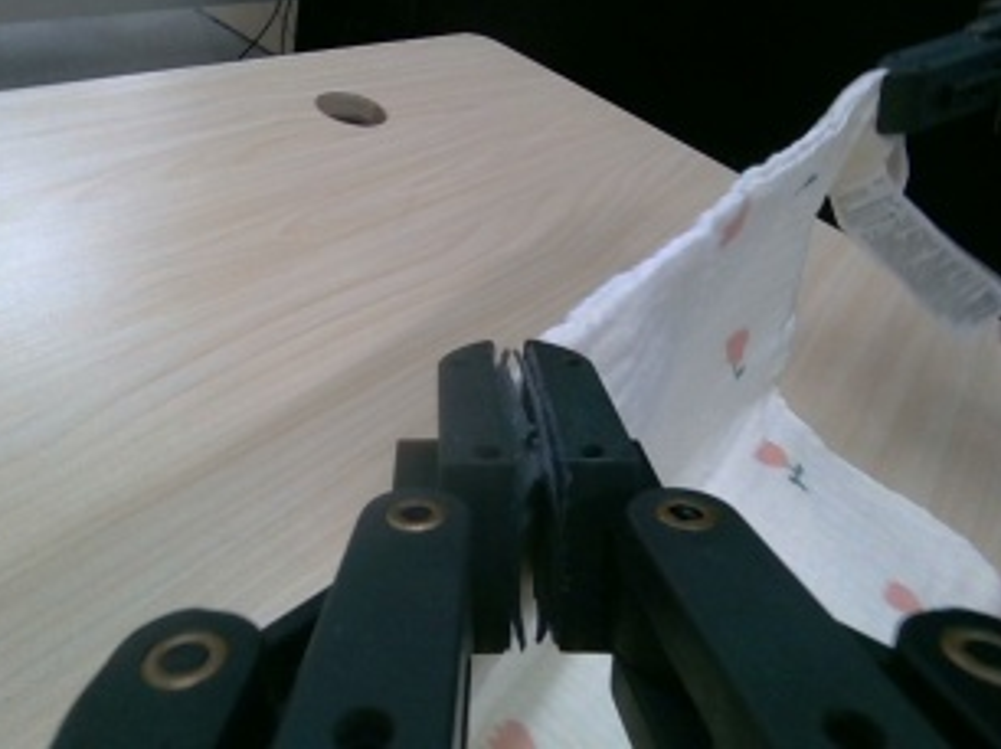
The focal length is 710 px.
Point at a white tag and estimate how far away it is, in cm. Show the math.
Location: (960, 289)
Edge pixels: (849, 186), (992, 320)
Size in pixels = √((992 − 849)² + (320 − 186)²) = 196 px
True size ≈ 8.2 cm
Distance from the camera = focal length × true size / size in pixels = 710 × 8.2 / 196 = 29.7 cm
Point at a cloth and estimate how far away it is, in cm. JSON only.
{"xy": [888, 547], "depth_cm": 30.2}
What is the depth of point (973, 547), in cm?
31.1
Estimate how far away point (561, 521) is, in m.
0.078
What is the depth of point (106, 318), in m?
0.286
